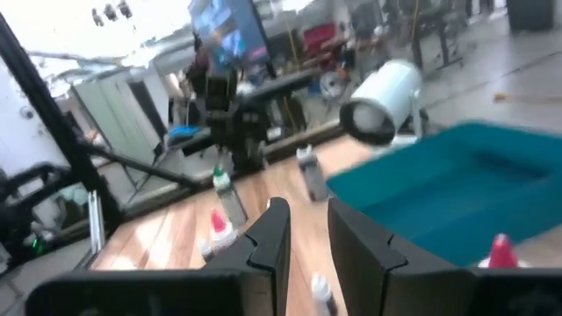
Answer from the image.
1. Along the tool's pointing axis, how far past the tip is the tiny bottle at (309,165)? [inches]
about 13.8 inches
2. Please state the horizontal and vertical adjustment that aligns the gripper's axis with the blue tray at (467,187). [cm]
right by 24.9 centimetres, down by 12.0 centimetres
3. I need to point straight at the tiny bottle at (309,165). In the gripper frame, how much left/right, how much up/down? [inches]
right by 1.4 inches, down by 4.8 inches
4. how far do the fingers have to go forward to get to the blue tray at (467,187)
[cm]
about 26.3 centimetres
